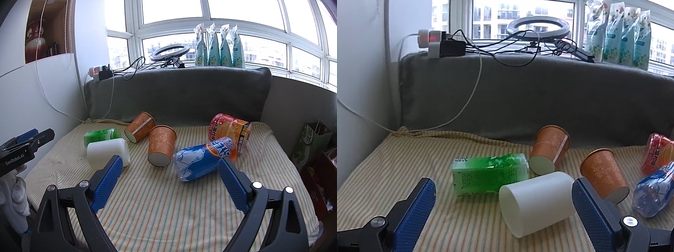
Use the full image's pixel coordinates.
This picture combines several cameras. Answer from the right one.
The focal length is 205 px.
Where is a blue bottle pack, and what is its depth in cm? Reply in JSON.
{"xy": [658, 191], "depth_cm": 23.0}
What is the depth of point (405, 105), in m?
0.513
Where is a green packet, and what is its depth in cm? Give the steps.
Location: (489, 173)
Edge pixels: (453, 177), (528, 170)
Span in the image = √((528 - 453)² + (177 - 170)²) = 75 px
True span ≈ 11.5 cm
Depth = focal length × true span / span in the image = 205 × 11.5 / 75 = 31.4 cm
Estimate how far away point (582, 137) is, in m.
0.509
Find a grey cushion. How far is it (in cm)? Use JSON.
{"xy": [540, 94], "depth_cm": 47.6}
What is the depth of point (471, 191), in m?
0.300
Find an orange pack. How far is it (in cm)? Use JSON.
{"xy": [661, 152], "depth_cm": 31.7}
